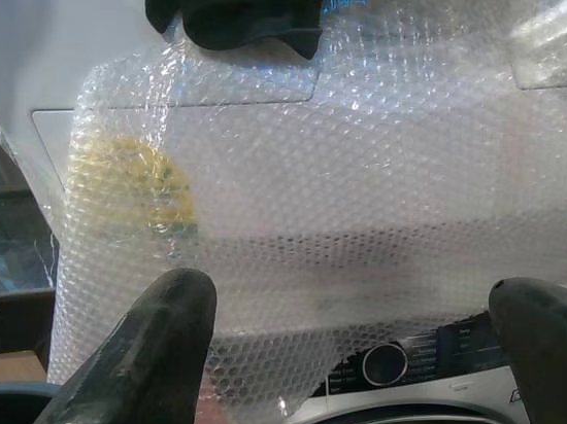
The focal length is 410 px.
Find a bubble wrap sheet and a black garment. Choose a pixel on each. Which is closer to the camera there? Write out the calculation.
Bubble wrap sheet: pixel (354, 190), depth ≈ 27.7 cm
Black garment: pixel (219, 25), depth ≈ 19.5 cm
Compare the depths: 19.5 < 27.7
Answer: black garment
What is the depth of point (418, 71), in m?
0.250
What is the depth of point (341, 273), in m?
0.326
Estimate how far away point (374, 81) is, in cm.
24.7
